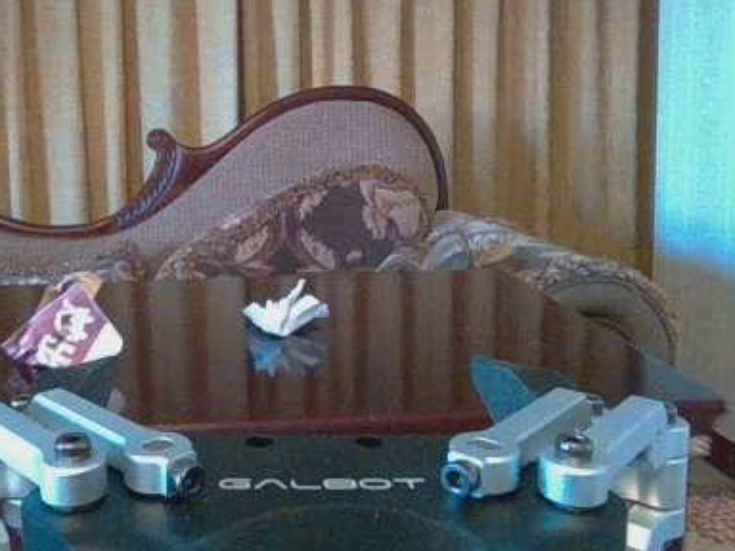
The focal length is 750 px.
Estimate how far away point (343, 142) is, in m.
2.09
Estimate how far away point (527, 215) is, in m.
2.76
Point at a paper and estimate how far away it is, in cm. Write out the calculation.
Location: (282, 316)
Endpoints: (257, 324), (315, 298)
Size in pixels = sqrt((315 - 257)^2 + (324 - 298)^2) = 64 px
Physical size: about 6.1 cm
Depth = focal length * physical size / size in pixels = 750 * 6.1 / 64 = 71.5 cm
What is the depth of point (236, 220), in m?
1.92
